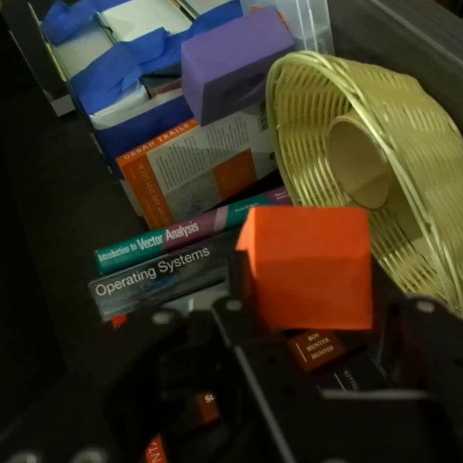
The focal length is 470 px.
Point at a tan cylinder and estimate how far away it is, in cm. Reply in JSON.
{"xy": [358, 161], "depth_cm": 33.0}
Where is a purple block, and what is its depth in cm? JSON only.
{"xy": [233, 67], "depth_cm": 32.9}
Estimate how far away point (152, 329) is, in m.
0.112
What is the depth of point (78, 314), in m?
0.589
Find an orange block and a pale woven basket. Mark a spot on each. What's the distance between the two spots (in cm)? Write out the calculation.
Orange block: pixel (313, 263), depth ≈ 14.8 cm
Pale woven basket: pixel (454, 167), depth ≈ 25.1 cm
Difference across the image ≈ 10.6 cm
Depth difference = 25.1 - 14.8 = 10.3 cm
Distance = √(difference across the image² + depth difference²) = √(10.6² + 10.3²) = 14.8 cm
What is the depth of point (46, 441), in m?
0.080
